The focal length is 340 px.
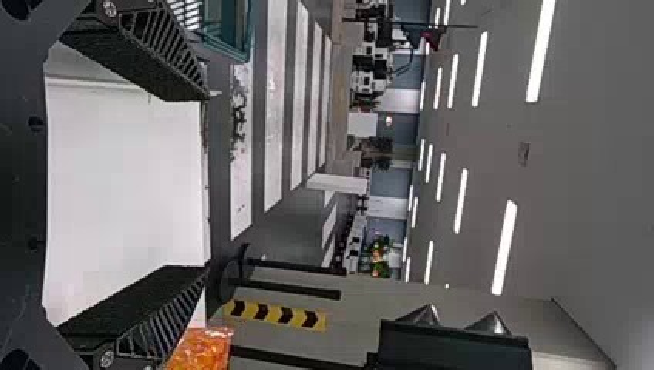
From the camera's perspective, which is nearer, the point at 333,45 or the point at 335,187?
the point at 335,187

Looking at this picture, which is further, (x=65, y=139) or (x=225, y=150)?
(x=225, y=150)

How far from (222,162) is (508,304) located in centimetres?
257.8

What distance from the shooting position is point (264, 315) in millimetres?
2522

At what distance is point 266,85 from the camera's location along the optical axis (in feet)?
9.92

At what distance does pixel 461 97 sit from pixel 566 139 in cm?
444.0

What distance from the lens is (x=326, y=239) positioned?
307.35 inches

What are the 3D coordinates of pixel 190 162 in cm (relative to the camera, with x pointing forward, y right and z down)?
(61.9, -25.3, -3.9)

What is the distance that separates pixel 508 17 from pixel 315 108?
305.8cm

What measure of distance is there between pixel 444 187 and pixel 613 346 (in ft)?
19.51

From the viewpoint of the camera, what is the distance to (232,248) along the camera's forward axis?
264.9 cm

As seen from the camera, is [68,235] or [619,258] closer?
[68,235]

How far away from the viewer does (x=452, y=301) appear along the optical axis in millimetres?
2817

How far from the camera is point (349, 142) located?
31.211 feet

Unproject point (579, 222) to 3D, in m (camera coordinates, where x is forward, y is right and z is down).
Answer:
(2.644, 2.010, 0.314)

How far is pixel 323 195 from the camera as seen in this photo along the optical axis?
6703 millimetres

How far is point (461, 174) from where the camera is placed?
257.57 inches
